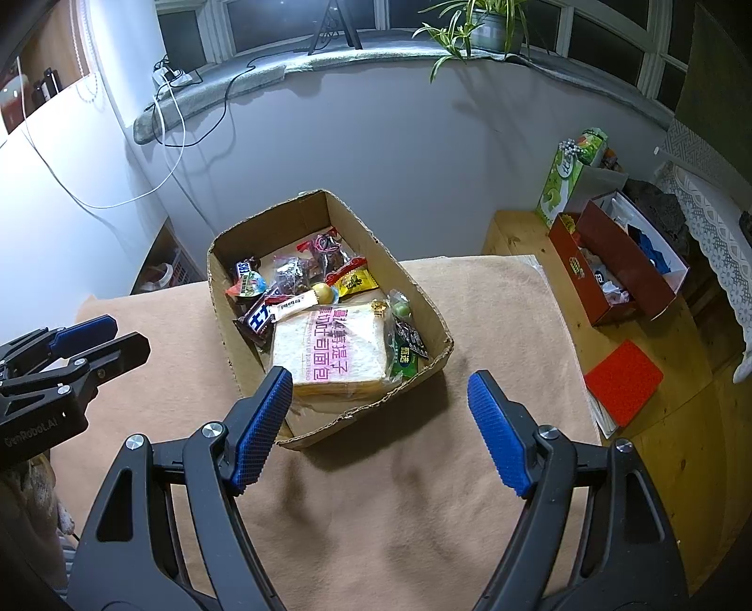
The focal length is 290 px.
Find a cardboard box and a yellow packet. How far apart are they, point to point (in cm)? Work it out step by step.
Cardboard box: at (272, 232), depth ≈ 34.2 cm
Yellow packet: at (358, 281), depth ≈ 31.2 cm
Gap in the image plane ≈ 12.9 cm
Depth gap = 34.2 - 31.2 = 3.0 cm
Total distance = √(gap in the image plane² + depth gap²) = √(12.9² + 3.0²) = 13.2 cm
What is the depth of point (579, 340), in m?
0.52
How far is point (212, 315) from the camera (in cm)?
31.3
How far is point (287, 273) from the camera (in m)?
0.29
